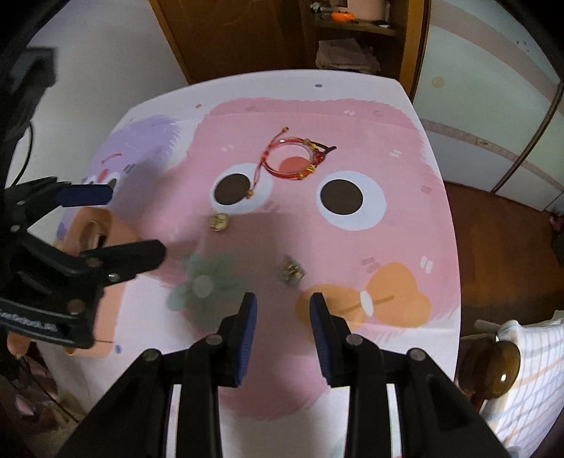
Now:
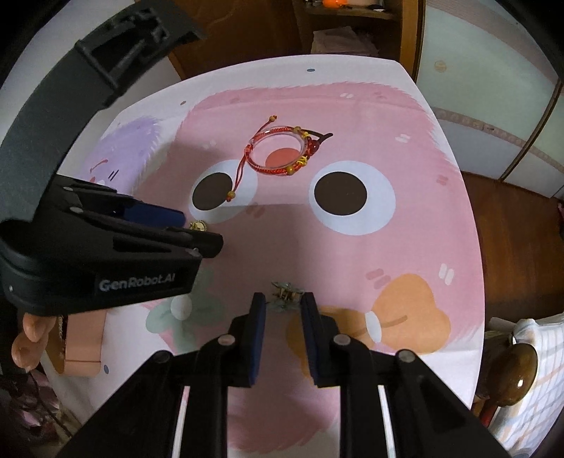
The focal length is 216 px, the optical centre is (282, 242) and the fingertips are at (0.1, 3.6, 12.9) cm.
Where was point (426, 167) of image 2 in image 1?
[414, 179]
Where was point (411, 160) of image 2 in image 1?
[401, 172]
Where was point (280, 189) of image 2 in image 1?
[292, 191]
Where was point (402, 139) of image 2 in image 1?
[395, 154]
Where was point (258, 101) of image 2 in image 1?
[271, 111]
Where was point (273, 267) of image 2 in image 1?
[285, 253]
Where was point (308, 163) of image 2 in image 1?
[316, 170]
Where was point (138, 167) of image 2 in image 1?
[157, 162]
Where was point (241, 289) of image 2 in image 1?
[257, 270]
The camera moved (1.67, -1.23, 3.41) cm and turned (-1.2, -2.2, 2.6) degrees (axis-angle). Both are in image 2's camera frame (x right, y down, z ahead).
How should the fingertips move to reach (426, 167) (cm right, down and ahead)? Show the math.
Same point in image 1: (414, 179)
Lens distortion: too large to triangulate
Depth by eye ≈ 15.5 cm
Right of the camera ≈ 13.0 cm
Down from the camera ≈ -6.8 cm
Offset = (right, down, depth) - fingertips = (13.0, -6.8, 15.5) - (0.1, 3.6, 12.9) = (12.9, -10.4, 2.6) cm
Is that point where the fingertips would close? no
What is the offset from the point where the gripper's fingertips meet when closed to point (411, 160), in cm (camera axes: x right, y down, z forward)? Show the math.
Same point in image 1: (401, 172)
Lens distortion: too large to triangulate
Depth by eye ≈ 16.1 cm
Right of the camera ≈ 11.7 cm
Down from the camera ≈ -7.5 cm
Offset = (right, down, depth) - fingertips = (11.7, -7.5, 16.1) - (0.1, 3.6, 12.9) = (11.6, -11.1, 3.2) cm
Is that point where the fingertips would close? no
